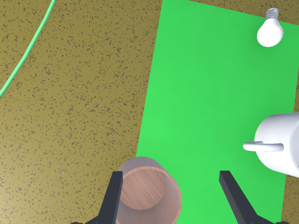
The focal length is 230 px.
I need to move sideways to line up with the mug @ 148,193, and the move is 1.9 cm left.
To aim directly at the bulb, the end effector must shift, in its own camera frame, up.
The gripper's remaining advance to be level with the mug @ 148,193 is 11.1 cm.
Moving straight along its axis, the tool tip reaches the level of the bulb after 19.4 cm.
